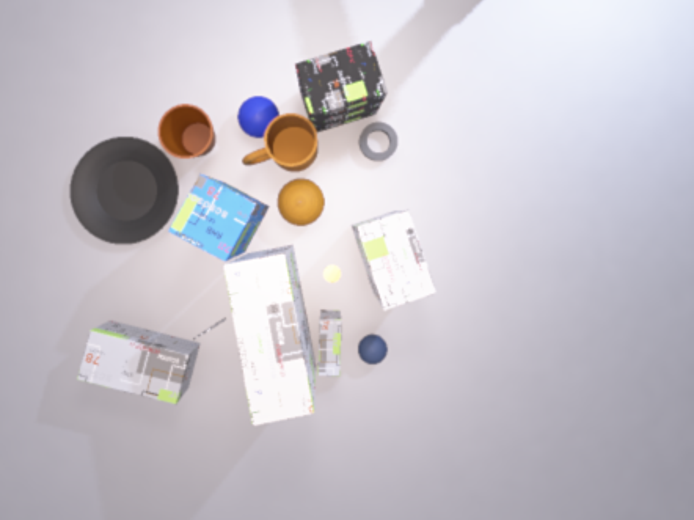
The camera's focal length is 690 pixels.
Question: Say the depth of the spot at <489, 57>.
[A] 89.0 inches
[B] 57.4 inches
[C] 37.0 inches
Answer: [C] 37.0 inches

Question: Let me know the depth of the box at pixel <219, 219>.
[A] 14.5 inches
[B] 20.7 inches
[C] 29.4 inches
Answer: [C] 29.4 inches

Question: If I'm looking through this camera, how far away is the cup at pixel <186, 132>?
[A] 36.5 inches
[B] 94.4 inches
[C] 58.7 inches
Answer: [A] 36.5 inches

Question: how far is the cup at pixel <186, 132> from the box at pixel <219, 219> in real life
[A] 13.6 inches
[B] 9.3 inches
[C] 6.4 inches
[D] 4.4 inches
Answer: [B] 9.3 inches

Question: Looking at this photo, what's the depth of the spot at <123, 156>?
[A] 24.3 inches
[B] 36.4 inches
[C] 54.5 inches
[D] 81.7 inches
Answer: [B] 36.4 inches

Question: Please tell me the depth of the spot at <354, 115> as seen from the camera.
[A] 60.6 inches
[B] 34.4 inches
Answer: [B] 34.4 inches

